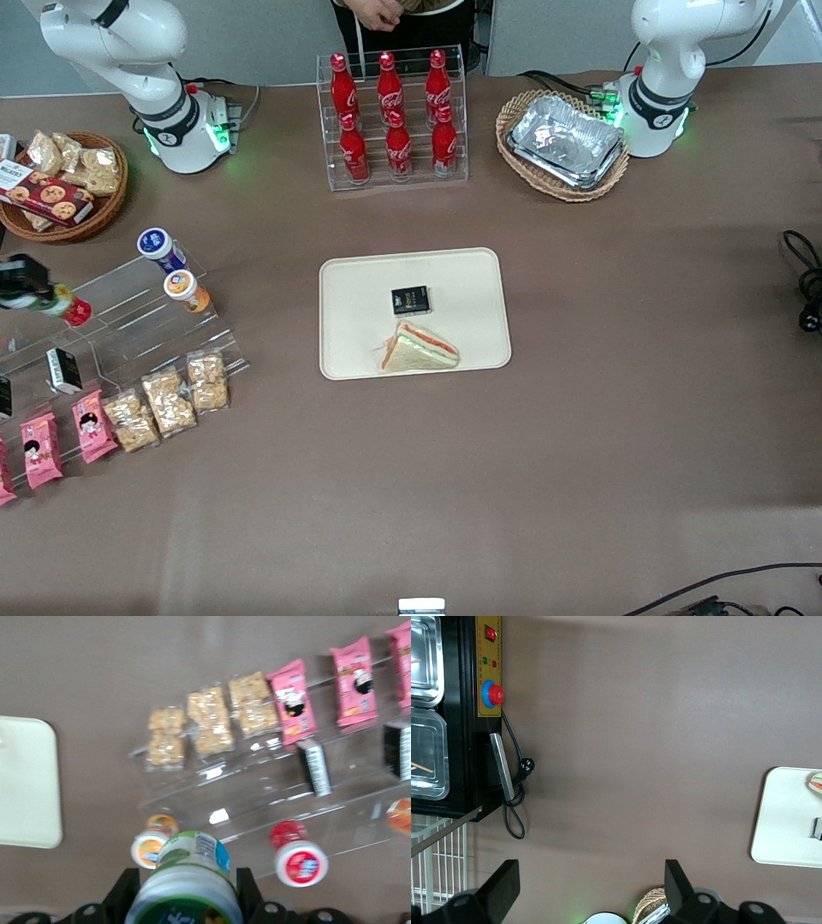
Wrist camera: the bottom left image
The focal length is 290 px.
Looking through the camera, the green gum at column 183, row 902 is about 120 mm away.
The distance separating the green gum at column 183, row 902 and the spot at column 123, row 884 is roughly 29 mm.
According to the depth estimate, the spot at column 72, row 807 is 585 mm from the camera.
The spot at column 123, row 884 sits 127 mm from the camera.
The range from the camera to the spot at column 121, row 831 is 591 mm.
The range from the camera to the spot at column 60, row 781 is 574 mm.
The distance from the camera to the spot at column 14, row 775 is 574 mm.
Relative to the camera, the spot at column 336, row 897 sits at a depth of 604 mm.
